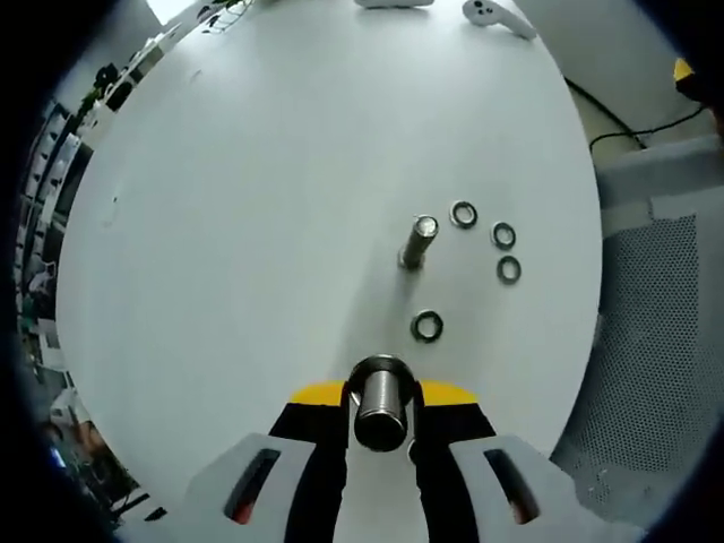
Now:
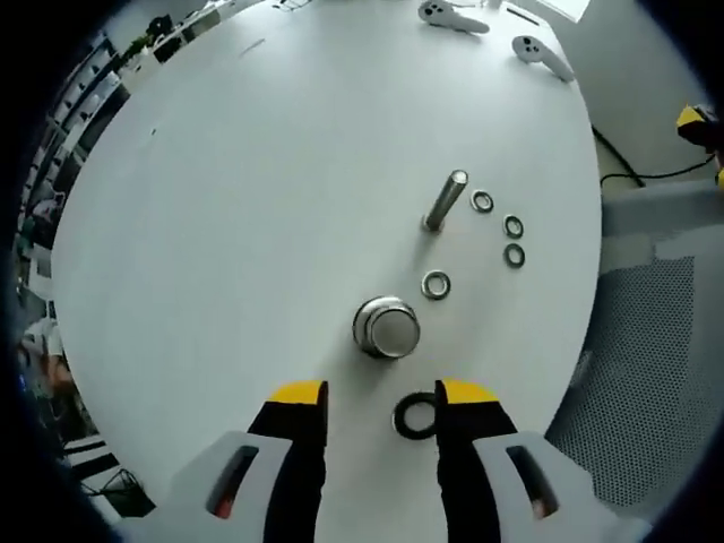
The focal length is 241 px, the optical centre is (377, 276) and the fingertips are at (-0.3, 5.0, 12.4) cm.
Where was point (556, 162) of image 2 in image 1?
[538, 139]
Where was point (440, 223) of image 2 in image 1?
[419, 259]
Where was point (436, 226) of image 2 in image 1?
[415, 264]
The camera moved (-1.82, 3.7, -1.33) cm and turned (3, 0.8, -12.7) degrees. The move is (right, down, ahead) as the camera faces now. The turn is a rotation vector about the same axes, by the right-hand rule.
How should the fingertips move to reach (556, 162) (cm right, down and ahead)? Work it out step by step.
In image 1: (538, 139)
Lens distortion: too large to triangulate
Depth ≈ 18.2 cm
Right of the camera ≈ 19.1 cm
Down from the camera ≈ -12.2 cm
From the fingertips = (right, down, depth) - fingertips = (19.1, -12.2, 18.2) - (-0.3, 5.0, 12.4) = (19.4, -17.2, 5.8) cm
Would the fingertips close on that exact spot? no
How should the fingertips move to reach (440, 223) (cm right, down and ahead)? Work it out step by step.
In image 1: (419, 259)
Lens distortion: small
Without the rotation = (419, 259) rotated by (-3, -0.8, 12.7) degrees = (417, 281)
Disparity in y = 281 - 223 = 58 px
Pixels from centre = 281 - 276 = 5 px
Depth = (focal length * move down - pixels from centre * move ahead) / disparity = (241 * 3.7 - 5 * (-1.33)) / 58 = (891.7 - (-6.65)) / 58 = 898.35 / 58 = 15.5 cm
Right of the camera ≈ 4.3 cm
Down from the camera ≈ -3.6 cm
From the fingertips = (right, down, depth) - fingertips = (4.3, -3.6, 15.5) - (-0.3, 5.0, 12.4) = (4.6, -8.6, 3.1) cm
Would the fingertips close on that exact spot? no
